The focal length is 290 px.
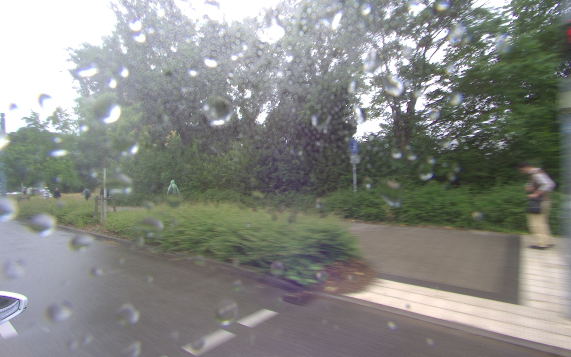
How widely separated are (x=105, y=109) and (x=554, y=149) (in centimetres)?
1535

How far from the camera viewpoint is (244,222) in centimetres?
596

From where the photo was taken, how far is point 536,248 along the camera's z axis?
6.25m

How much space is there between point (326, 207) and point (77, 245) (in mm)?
8183

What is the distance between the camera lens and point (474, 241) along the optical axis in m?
7.11

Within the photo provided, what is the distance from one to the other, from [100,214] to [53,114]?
5073 centimetres

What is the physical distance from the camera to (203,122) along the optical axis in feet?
85.5

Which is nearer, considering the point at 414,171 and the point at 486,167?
the point at 486,167

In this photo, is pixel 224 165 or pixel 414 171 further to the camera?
pixel 224 165

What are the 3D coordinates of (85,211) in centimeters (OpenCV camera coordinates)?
(-810, 109, 1179)

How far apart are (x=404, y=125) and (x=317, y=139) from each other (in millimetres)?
4436

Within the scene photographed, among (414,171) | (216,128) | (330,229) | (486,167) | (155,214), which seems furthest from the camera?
(216,128)

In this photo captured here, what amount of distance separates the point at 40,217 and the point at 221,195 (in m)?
8.20

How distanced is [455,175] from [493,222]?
2.20m

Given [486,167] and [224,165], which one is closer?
[486,167]

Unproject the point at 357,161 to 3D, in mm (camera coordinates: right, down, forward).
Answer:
(2849, -853, 11536)

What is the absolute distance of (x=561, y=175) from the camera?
8.63m

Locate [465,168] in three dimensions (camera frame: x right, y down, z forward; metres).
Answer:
(6.05, -0.51, 9.82)

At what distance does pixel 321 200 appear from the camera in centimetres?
1314

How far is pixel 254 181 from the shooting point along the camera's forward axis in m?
15.1

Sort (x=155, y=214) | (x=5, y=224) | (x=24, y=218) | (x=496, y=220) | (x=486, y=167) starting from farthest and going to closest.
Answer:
(x=24, y=218) > (x=5, y=224) > (x=486, y=167) > (x=496, y=220) > (x=155, y=214)

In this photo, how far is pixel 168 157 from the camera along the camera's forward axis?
71.4ft

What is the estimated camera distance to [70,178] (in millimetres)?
45086
